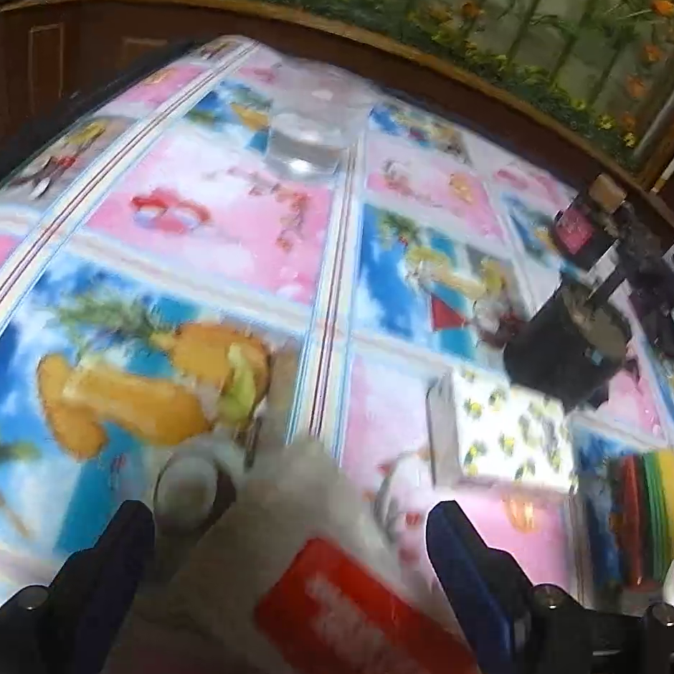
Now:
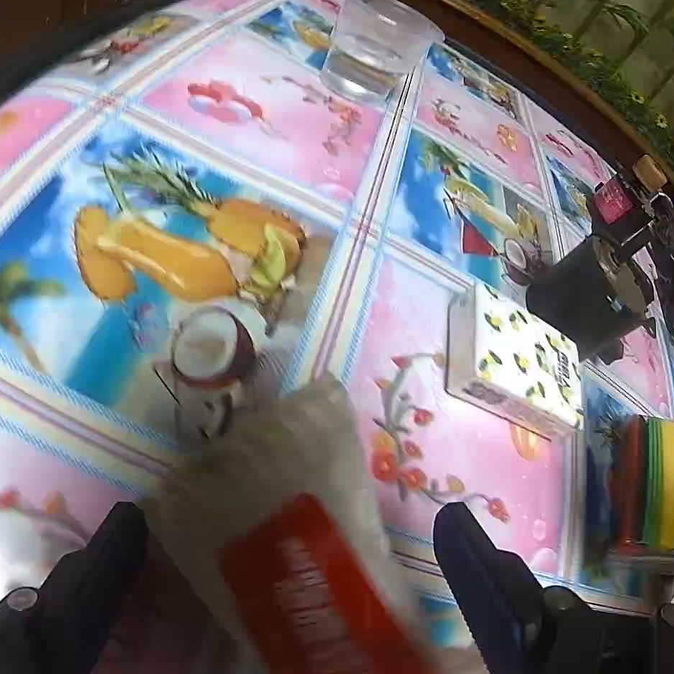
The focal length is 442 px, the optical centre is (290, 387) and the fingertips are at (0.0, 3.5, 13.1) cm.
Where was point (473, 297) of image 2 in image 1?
[450, 386]
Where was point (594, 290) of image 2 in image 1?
[571, 345]
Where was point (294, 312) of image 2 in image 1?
[270, 441]
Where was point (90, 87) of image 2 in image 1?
[33, 215]
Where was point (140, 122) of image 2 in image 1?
[87, 249]
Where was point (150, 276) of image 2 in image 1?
[120, 425]
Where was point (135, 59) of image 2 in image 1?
[75, 175]
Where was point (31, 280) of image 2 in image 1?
[4, 443]
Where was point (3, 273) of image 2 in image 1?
out of view
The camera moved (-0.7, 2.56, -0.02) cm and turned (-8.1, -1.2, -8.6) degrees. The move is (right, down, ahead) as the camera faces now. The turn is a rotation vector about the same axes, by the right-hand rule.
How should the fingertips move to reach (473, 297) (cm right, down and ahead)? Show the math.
Match in image 1: (450, 386)
Lens distortion: too large to triangulate
Depth ≈ 19.0 cm
Right of the camera ≈ 8.5 cm
Down from the camera ≈ -4.2 cm
Offset = (right, down, depth) − fingertips = (8.5, -4.2, 19.0) − (0.0, 3.5, 13.1) = (8.5, -7.7, 5.9) cm
Between the fingers? no
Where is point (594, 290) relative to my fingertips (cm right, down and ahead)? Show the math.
Match in image 1: (571, 345)
Lens distortion: too large to triangulate
Depth ≈ 18.7 cm
Right of the camera ≈ 15.9 cm
Down from the camera ≈ -5.1 cm
Offset = (right, down, depth) − fingertips = (15.9, -5.1, 18.7) − (0.0, 3.5, 13.1) = (15.9, -8.6, 5.6) cm
Between the fingers? no
